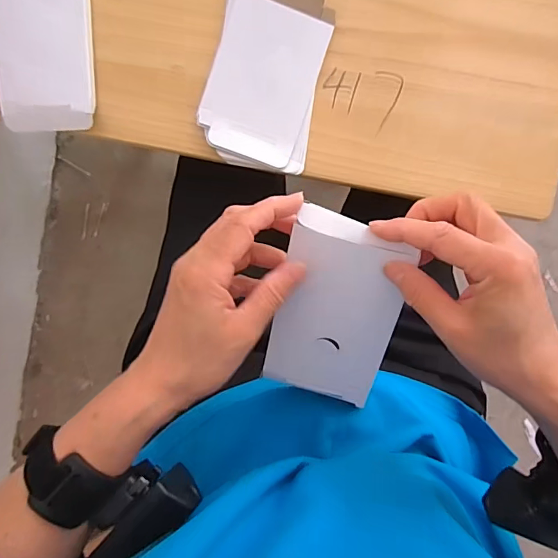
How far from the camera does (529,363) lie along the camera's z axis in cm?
23.6

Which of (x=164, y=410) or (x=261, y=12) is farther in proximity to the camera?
(x=261, y=12)

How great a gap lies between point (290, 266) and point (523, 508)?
20.3cm

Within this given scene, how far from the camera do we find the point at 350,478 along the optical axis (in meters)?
0.299

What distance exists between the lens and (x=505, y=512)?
0.864 ft

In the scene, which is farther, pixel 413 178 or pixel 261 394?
pixel 413 178

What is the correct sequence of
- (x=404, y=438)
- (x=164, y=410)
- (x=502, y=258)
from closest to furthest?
(x=502, y=258), (x=164, y=410), (x=404, y=438)

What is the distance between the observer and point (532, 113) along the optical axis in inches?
18.10

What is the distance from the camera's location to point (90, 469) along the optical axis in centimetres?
26.6

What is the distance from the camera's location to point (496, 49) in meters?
0.463

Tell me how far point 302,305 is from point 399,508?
0.145 m

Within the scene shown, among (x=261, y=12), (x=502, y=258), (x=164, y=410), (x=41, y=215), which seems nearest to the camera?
(x=502, y=258)

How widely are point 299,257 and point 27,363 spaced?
824mm

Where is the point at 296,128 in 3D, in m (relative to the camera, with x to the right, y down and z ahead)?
(0.020, -0.154, 0.466)

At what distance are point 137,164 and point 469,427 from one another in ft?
2.563

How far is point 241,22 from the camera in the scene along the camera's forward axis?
45.6cm

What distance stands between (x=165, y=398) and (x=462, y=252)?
18.9 centimetres

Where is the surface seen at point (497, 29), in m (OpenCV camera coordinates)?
(0.232, -0.264, 0.462)

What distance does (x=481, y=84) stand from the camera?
1.526 feet

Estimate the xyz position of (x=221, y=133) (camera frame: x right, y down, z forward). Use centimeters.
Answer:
(-5.4, -14.4, 46.1)

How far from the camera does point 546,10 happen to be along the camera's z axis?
0.453m

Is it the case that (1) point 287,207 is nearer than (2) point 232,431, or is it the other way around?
(1) point 287,207

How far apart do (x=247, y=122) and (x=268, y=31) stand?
3.55 inches
